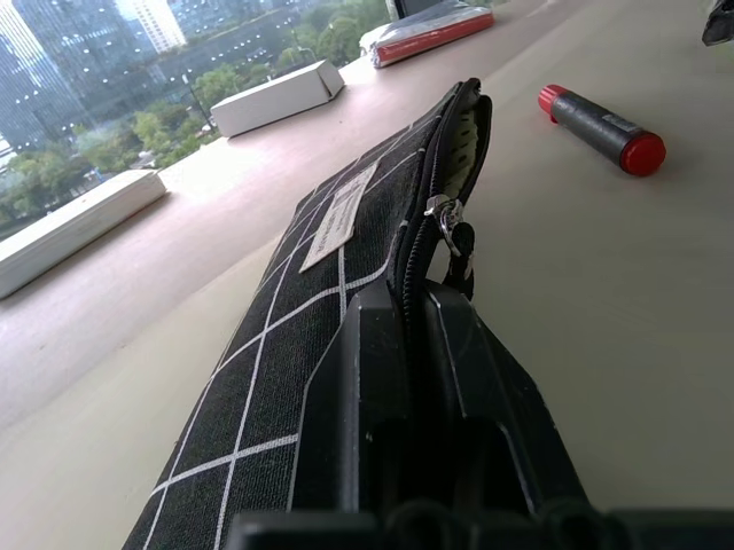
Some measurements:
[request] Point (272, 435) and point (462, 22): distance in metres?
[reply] 0.489
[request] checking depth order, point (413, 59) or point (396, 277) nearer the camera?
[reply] point (396, 277)
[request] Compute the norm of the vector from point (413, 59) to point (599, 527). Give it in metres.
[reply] 0.518
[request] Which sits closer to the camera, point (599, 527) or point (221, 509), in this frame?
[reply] point (599, 527)
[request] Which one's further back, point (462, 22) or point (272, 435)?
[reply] point (462, 22)
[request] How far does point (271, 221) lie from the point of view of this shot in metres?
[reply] 0.278
